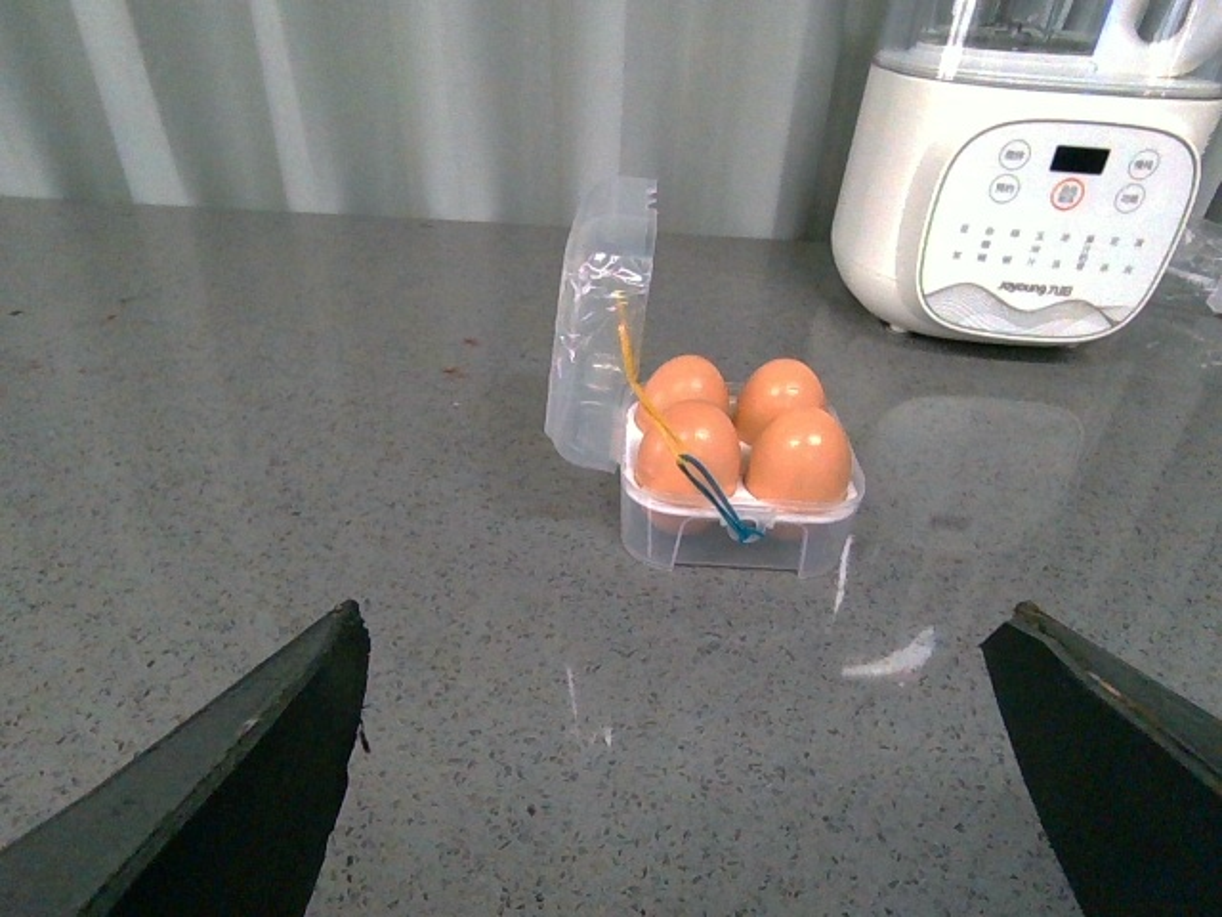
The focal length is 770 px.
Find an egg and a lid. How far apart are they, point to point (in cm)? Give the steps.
Egg: pixel (799, 463), depth ≈ 30.0 cm
Lid: pixel (608, 253), depth ≈ 26.0 cm
Difference in the image plane ≈ 10.3 cm
Depth difference = 30.0 - 26.0 = 4.0 cm
Total distance = √(difference in the image plane² + depth difference²) = √(10.3² + 4.0²) = 11.0 cm
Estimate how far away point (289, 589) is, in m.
0.30
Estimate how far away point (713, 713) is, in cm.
25.6
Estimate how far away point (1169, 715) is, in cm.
7.6
